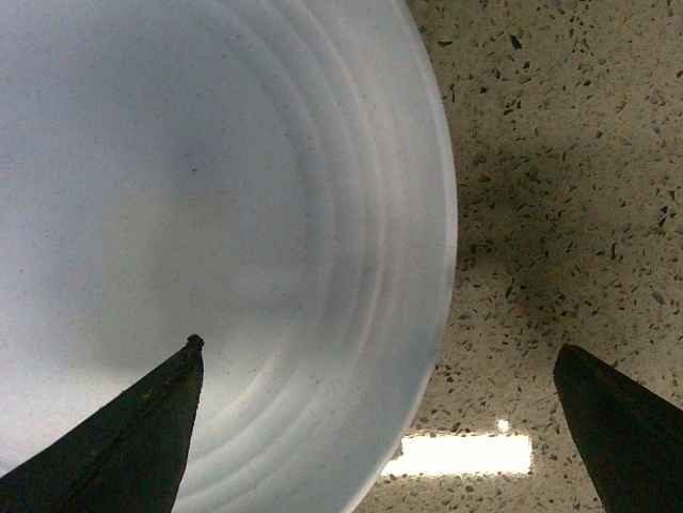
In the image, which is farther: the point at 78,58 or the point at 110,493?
the point at 78,58

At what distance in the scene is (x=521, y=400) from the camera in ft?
0.41

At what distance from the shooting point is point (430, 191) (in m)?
0.10

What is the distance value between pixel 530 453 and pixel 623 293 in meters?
0.06

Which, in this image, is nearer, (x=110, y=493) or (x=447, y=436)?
(x=110, y=493)

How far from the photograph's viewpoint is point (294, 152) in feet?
0.38

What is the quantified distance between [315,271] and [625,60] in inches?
4.18

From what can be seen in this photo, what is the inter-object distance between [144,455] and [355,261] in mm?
67

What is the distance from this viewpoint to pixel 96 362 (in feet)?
0.40

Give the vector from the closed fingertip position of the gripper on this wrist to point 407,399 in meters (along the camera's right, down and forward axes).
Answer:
(0.008, 0.010, -0.001)

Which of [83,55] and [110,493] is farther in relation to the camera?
[83,55]

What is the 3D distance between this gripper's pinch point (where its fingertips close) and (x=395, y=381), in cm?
0.9

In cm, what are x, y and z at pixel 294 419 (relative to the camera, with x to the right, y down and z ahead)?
(-1.3, 4.4, 11.8)

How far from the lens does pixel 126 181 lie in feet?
0.38

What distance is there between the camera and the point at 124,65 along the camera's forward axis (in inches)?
4.45

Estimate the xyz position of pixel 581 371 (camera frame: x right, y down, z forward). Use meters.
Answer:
(0.052, 0.024, 0.091)

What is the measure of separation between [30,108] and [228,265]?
6.8 cm

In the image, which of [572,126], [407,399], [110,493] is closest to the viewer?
[110,493]

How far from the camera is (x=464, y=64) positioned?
0.12m

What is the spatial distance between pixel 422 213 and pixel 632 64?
3.10 inches

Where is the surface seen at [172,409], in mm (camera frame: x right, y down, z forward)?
(-34, 29, 84)

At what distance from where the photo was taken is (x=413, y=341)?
102mm

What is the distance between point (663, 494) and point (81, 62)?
0.16 metres

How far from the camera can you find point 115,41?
11.3 centimetres

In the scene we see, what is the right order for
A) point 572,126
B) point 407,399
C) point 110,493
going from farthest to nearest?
point 572,126 → point 407,399 → point 110,493

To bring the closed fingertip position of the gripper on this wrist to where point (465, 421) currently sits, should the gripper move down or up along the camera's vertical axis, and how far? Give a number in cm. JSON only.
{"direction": "down", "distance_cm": 2.5}

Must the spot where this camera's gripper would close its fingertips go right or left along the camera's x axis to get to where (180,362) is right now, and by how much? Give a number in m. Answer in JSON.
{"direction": "left", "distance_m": 0.042}
